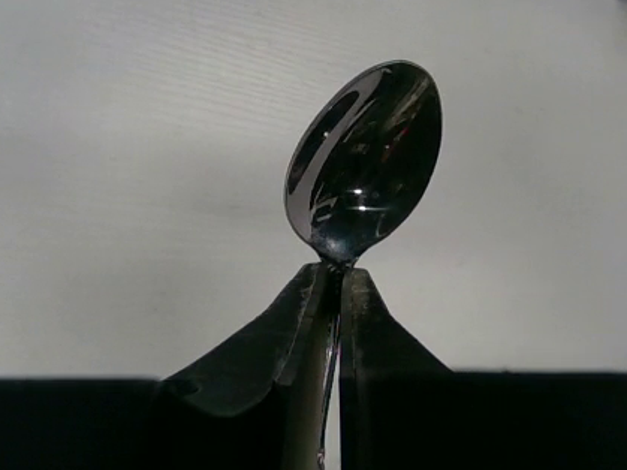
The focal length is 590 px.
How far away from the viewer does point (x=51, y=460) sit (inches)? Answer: 1.3 in
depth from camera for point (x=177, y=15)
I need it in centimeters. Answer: 25.6 cm
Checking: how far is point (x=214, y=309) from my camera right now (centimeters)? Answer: 31.3 cm
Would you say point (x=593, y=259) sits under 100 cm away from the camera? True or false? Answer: true
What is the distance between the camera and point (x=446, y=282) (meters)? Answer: 0.394 m
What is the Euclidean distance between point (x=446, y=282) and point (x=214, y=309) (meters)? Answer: 0.164 m
